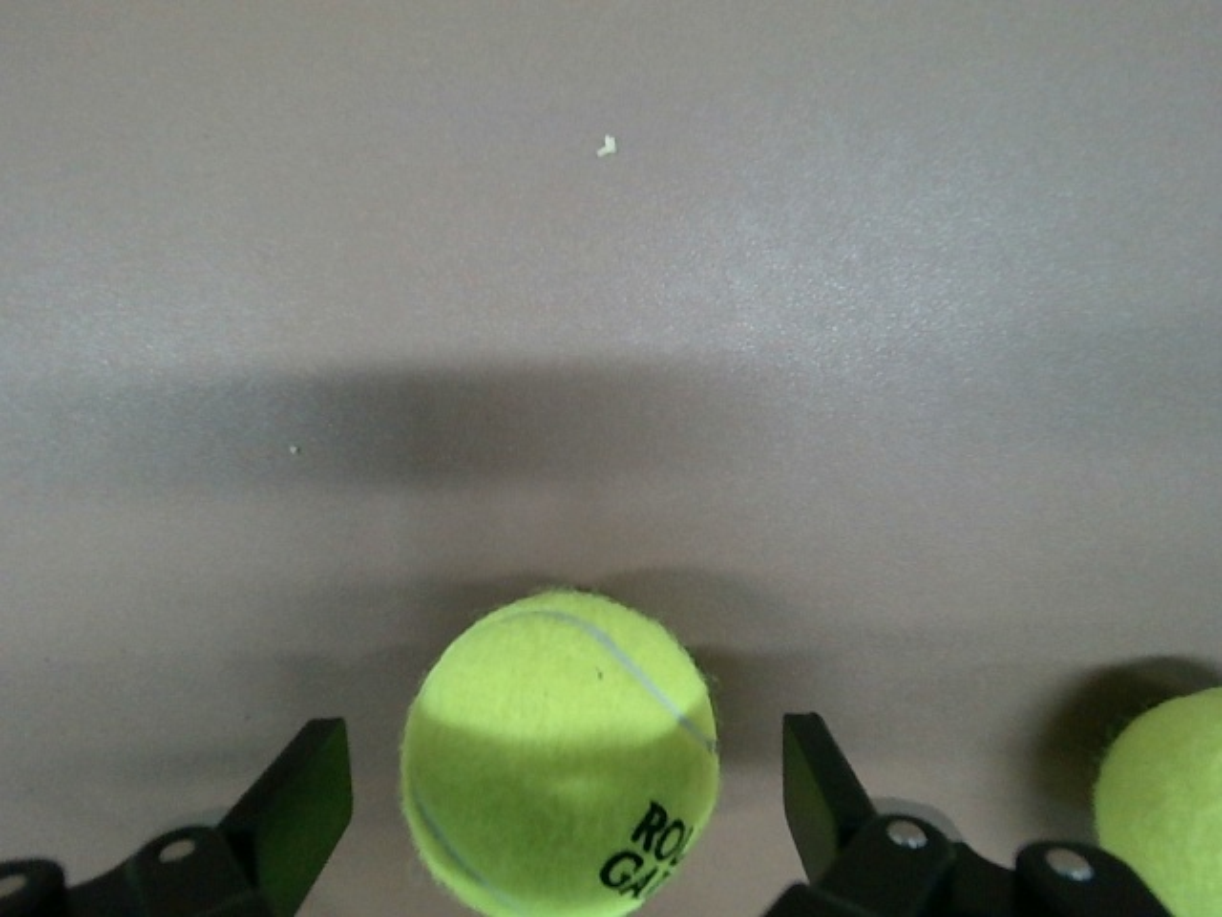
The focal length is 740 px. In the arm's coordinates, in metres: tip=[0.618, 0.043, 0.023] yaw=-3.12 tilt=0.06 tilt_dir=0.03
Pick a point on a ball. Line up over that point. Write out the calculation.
Ball: at (560, 751)
Where the gripper would land: (566, 730)
Gap right in the picture ≈ 0.002 m
Gap up in the picture ≈ 0.011 m, ignoring height (the point only appears below the landing spot because of the viewpoint)
Picture right, in the arm's axes = (cos(yaw), sin(yaw)) = (cos(-3.12), sin(-3.12)) = (-1.000, -0.022)
Picture up, in the arm's axes = (-sin(yaw), cos(yaw)) = (0.022, -1.000)
Move = gap right * picture right + gap up * picture up = 0.002 * (-1.000, -0.022) + 0.011 * (0.022, -1.000) = (-0.002, -0.011) m
Goal = tip + move = (0.618, 0.043) + (-0.002, -0.011) = (0.616, 0.032) m
Distance to move = sqrt((-0.002)^2 + (-0.011)^2) = 0.011 m
Lined up already (within 0.02 m)? 0.011 < 0.02, so yes
